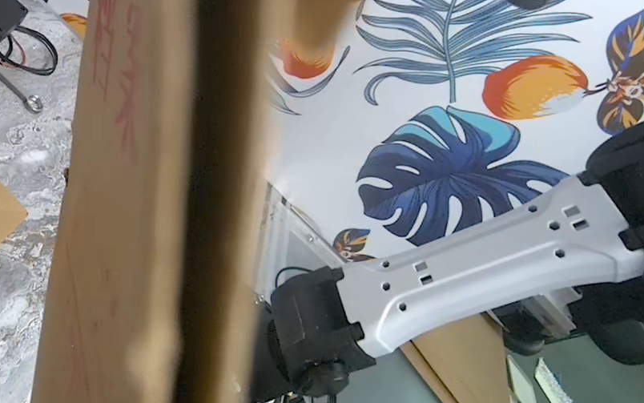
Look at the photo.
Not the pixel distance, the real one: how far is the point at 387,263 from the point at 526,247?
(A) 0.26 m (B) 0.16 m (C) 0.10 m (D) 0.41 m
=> (C)
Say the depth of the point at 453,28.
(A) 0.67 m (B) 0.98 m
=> (A)
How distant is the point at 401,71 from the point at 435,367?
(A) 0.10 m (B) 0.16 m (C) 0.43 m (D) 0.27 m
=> (C)
